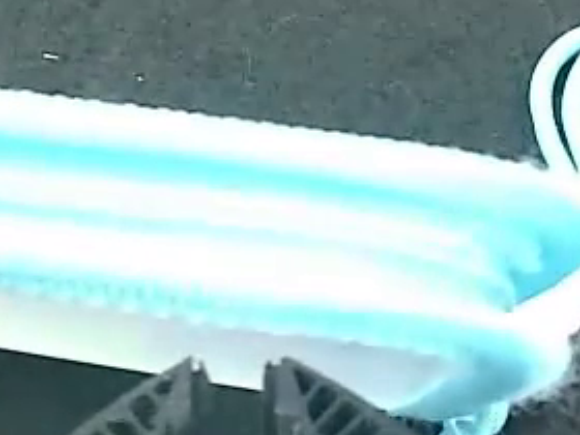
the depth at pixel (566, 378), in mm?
approx. 206 millimeters
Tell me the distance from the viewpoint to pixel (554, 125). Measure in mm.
approx. 236 millimeters
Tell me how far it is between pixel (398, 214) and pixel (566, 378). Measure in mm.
approx. 60 millimeters
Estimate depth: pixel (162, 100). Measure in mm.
approx. 241 millimeters
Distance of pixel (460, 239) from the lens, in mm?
approx. 177 millimeters
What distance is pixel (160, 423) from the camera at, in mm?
approx. 124 millimeters
